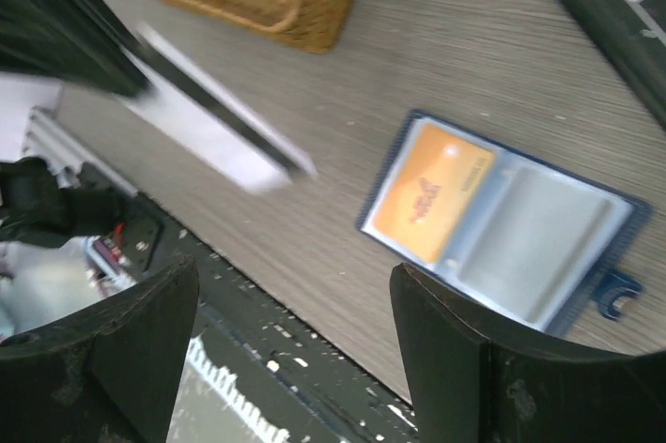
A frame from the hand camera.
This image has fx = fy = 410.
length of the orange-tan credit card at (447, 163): 0.09 m.
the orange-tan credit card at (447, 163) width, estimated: 0.05 m.
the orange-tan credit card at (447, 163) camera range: 0.28 m.
